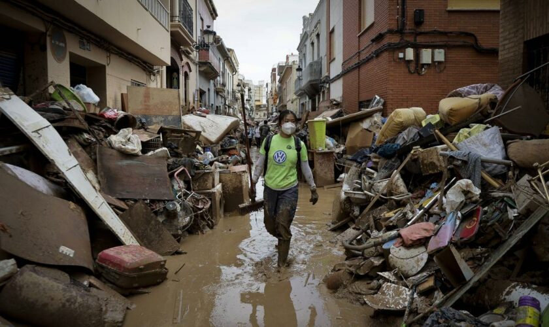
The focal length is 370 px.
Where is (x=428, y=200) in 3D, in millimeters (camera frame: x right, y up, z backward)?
(2021, -485, -4840)

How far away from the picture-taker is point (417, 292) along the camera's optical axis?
3.24 metres

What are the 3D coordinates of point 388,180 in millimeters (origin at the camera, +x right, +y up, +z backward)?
(1777, -270, -5742)

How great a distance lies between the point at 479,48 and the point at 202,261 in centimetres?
989

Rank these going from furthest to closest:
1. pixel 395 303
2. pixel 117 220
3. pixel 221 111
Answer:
pixel 221 111 > pixel 117 220 > pixel 395 303

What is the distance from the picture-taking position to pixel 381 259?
13.0 ft

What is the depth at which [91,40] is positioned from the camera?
27.0ft

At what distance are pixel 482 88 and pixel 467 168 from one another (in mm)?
3406

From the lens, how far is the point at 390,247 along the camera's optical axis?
390 cm

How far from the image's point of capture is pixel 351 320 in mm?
3307

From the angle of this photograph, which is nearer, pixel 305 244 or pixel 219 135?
pixel 305 244

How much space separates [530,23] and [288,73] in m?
37.7

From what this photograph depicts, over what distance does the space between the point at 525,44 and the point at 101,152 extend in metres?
6.84

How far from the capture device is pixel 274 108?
6588 cm

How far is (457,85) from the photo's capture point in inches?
417

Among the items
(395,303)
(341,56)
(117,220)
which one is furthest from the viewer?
(341,56)

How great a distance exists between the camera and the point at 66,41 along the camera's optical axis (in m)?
7.37

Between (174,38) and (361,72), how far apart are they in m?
7.63

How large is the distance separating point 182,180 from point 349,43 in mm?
10298

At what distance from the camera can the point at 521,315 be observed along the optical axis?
222 centimetres

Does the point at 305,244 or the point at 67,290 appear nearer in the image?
the point at 67,290

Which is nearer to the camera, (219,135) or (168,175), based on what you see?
(168,175)

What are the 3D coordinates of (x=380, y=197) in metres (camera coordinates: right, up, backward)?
(1.65, -0.53, -5.76)
